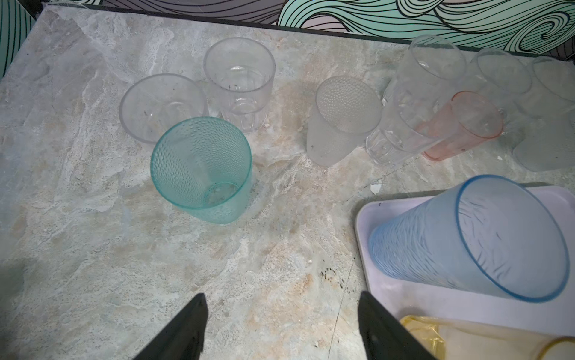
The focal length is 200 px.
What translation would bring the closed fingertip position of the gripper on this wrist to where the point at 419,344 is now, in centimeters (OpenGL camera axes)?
(4.4, 0.3, 2.9)

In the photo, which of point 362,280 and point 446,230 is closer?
point 446,230

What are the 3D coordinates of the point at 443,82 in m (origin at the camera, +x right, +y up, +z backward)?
(0.217, 0.130, -0.275)

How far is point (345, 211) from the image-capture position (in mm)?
287

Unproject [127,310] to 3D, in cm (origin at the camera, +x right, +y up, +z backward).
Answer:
(-17.0, -12.7, -22.0)

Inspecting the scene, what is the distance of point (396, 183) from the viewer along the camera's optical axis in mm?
312

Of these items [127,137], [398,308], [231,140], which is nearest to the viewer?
[231,140]

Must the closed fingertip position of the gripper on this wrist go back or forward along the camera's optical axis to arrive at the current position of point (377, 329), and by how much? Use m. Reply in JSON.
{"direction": "back", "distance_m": 0.018}

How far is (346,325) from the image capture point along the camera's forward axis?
23.8 cm

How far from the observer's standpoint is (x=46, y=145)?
272mm

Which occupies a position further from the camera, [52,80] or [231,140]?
[52,80]

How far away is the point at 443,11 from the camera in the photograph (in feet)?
1.396

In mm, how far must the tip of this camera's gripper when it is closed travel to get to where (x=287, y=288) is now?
165

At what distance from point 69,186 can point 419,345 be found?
1.224ft

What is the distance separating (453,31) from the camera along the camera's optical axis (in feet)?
1.510

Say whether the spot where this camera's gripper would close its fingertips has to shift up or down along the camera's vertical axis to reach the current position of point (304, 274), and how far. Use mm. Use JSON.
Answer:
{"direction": "down", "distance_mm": 53}

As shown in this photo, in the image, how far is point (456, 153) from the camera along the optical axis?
29.8cm

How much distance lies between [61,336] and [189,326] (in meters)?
0.253

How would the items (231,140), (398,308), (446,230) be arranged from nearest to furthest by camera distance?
(446,230), (231,140), (398,308)

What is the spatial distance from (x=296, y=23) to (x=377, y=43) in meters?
0.175

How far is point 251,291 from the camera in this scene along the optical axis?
0.785ft

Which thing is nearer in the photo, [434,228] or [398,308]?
[434,228]

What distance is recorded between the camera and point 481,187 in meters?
0.162

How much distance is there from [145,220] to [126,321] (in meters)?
0.102

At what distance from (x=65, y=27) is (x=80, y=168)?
0.860 ft

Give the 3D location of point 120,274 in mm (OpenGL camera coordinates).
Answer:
(-186, -95, -230)

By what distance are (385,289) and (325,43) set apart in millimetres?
418
